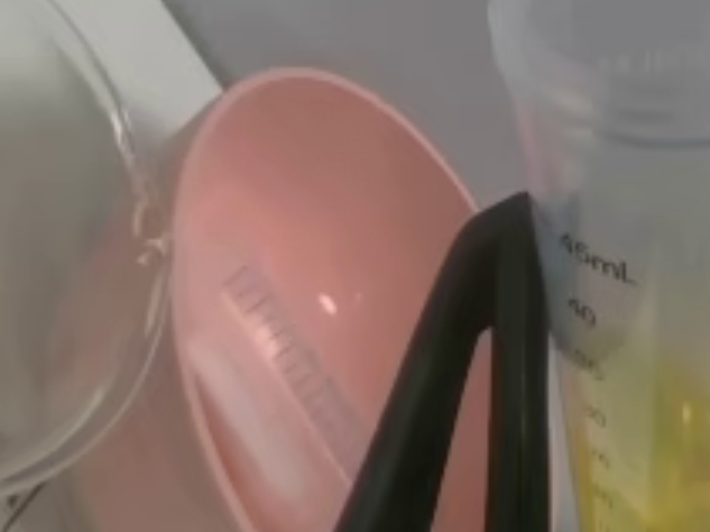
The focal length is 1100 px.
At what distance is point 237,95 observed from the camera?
0.248 m

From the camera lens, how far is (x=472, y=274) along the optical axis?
11.5 cm

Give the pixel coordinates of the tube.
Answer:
[691, 11]

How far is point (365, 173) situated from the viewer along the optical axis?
1.009ft

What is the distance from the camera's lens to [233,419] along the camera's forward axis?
0.294 meters
